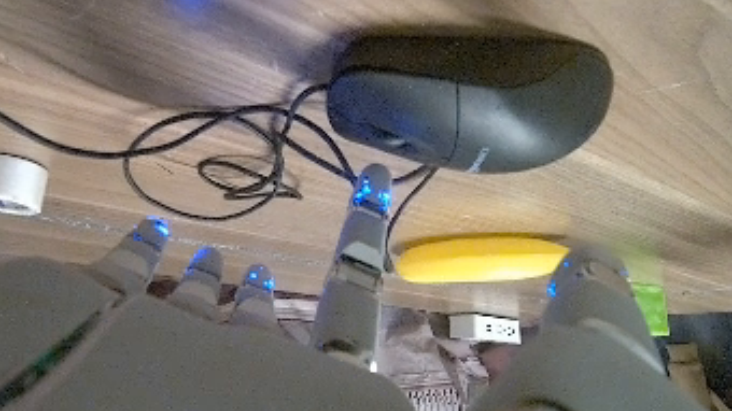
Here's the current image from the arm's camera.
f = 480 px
(1) How much distance separates the camera from the small white tape roll? (Unit: centimeters) Roughly is fine. Tell me briefly.
Solution: Approximately 29 centimetres.
(2) Please tell me how long the mouse is. (Unit: centimeters) Roughly is fine. Tell me briefly.
Solution: Around 10 centimetres, longest side.
